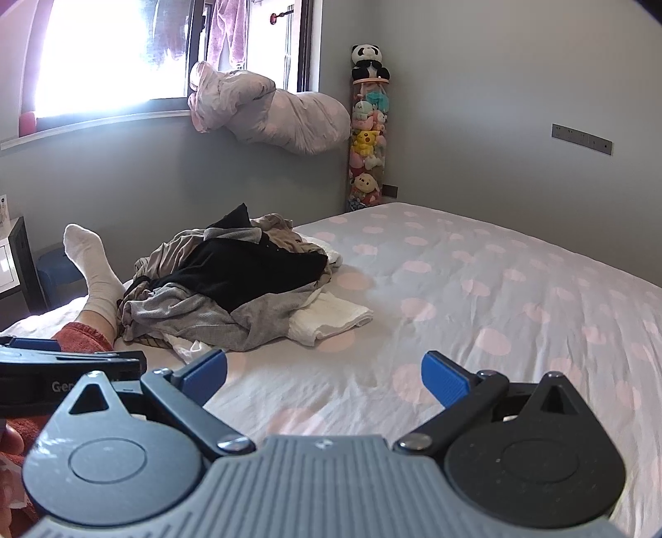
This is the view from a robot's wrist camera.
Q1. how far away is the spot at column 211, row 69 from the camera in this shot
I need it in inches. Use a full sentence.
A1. The distance from the camera to the spot at column 211, row 69 is 43.7 in.

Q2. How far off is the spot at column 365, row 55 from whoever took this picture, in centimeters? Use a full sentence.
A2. From where the picture was taken, the spot at column 365, row 55 is about 175.5 cm away.

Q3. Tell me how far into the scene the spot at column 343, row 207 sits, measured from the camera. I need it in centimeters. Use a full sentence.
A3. Seen from the camera, the spot at column 343, row 207 lies at a depth of 231.1 cm.

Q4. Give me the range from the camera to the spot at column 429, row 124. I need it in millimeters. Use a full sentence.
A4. In camera coordinates, the spot at column 429, row 124 has a depth of 1829 mm.

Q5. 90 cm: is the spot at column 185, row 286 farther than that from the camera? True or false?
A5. False

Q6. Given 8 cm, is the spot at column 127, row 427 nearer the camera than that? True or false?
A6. True

